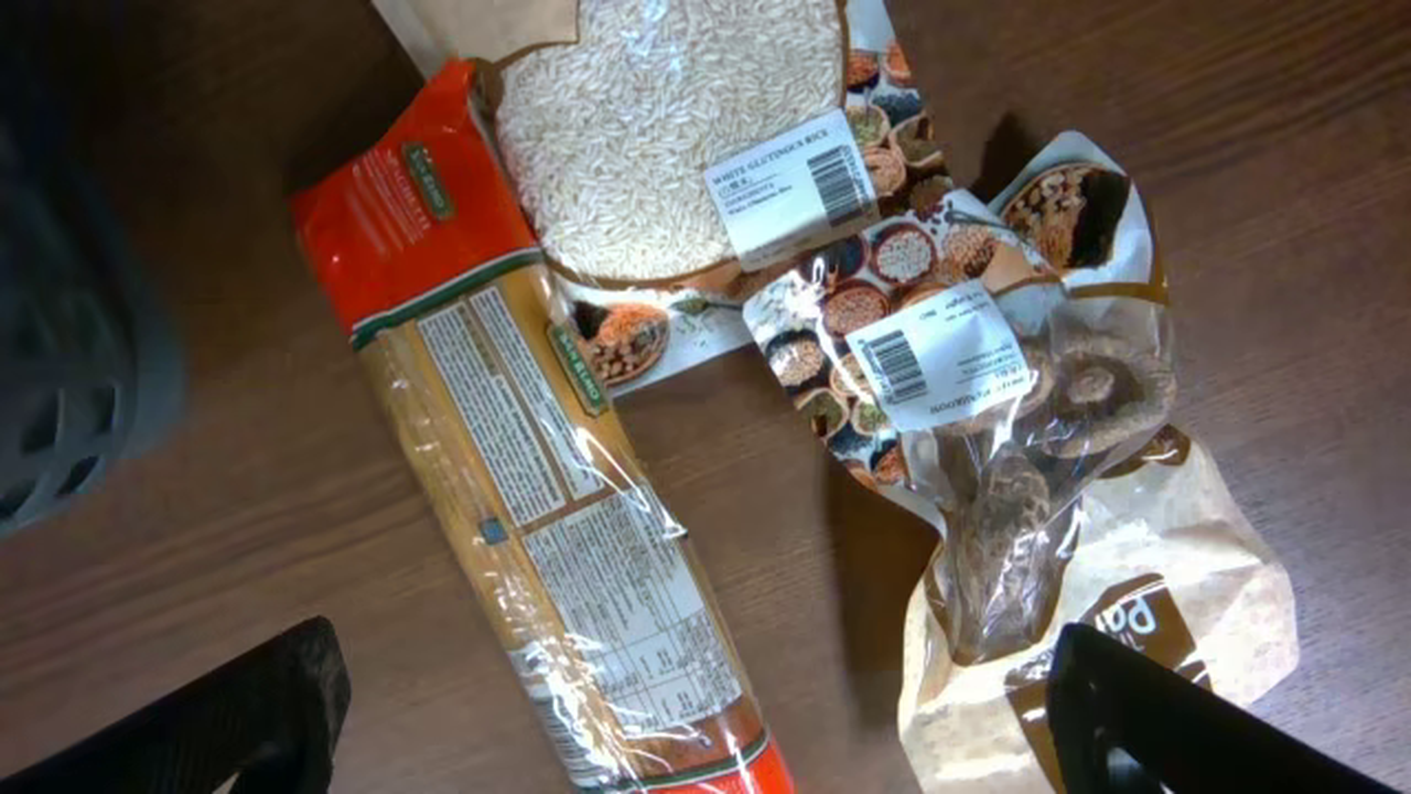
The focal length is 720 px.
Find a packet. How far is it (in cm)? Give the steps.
Location: (569, 543)
Edges: (437, 511), (620, 427)
Size in pixels = sqrt((620 - 437)^2 + (511 - 427)^2) = 201 px
Actual size: about 7.0 cm
Distance = focal length * actual size / size in pixels = 720 * 7.0 / 201 = 25.1 cm
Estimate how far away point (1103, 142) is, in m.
0.260
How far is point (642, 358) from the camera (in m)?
0.263
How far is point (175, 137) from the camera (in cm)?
27.1
